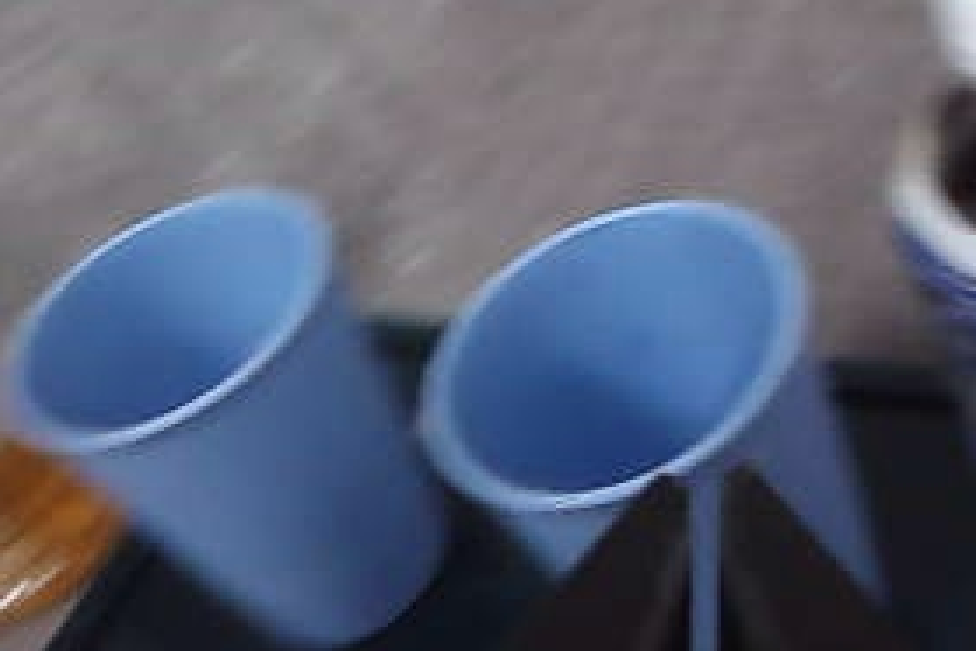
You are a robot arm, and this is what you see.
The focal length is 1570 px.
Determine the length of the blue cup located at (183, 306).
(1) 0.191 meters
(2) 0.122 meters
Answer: 2
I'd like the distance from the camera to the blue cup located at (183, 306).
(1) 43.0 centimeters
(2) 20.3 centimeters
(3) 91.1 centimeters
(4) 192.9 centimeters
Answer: 1
